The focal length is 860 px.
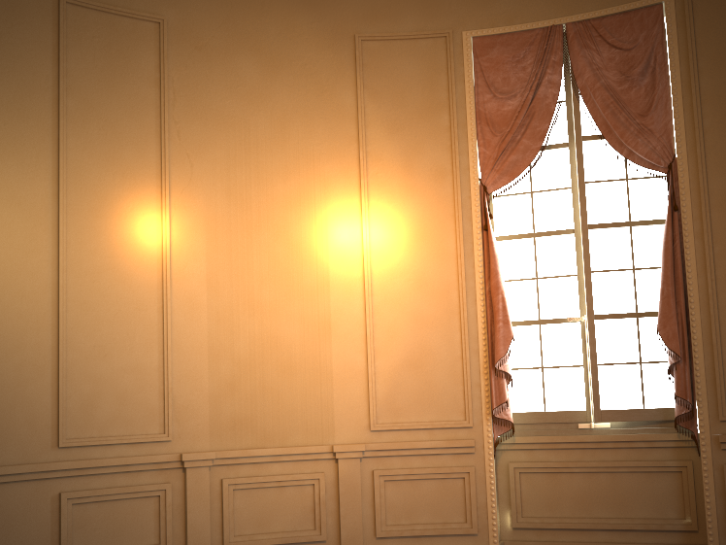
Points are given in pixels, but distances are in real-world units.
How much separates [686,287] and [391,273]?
6.36 feet

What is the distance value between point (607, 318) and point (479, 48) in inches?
83.0

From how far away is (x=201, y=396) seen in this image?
5.57 meters

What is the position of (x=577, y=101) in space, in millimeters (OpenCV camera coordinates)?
(1492, -1184, 6026)

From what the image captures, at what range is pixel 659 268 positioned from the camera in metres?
5.79

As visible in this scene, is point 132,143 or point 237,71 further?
point 237,71

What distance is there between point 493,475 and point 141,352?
2.46 metres

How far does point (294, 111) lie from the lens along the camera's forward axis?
240 inches

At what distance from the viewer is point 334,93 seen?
243 inches

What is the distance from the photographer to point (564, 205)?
6.10m

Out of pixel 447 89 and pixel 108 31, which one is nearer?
pixel 108 31

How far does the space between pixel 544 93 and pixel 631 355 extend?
74.2 inches

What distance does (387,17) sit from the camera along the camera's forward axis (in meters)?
6.27

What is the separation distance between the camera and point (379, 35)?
6.23 m

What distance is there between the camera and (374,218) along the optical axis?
19.9 feet

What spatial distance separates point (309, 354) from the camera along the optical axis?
5.85 meters

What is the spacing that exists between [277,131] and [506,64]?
1675mm

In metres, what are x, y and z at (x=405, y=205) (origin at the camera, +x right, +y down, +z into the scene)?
(0.30, -0.47, 6.08)

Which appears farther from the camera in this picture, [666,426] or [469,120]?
[469,120]

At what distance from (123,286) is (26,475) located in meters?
1.28

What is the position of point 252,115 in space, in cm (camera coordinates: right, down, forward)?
(-76, -109, 600)
